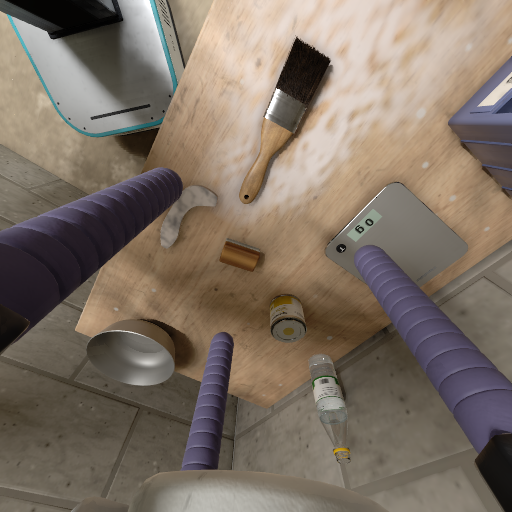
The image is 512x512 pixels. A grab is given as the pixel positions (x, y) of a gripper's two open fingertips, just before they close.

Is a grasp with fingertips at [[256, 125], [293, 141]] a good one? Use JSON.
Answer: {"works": true}

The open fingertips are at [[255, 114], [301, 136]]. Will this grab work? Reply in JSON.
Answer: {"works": true}

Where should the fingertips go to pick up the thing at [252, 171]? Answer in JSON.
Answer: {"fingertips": [[253, 126], [292, 147]]}

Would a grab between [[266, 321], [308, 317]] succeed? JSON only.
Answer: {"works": true}

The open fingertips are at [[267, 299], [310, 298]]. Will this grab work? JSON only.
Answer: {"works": false, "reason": "misses"}

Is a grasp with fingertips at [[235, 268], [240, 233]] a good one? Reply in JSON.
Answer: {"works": true}

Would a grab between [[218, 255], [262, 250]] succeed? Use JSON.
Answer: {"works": true}

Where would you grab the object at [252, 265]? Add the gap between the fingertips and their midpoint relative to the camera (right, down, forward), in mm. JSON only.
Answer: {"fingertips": [[218, 256], [262, 248]], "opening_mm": 89, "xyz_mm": [-31, -7, 441]}

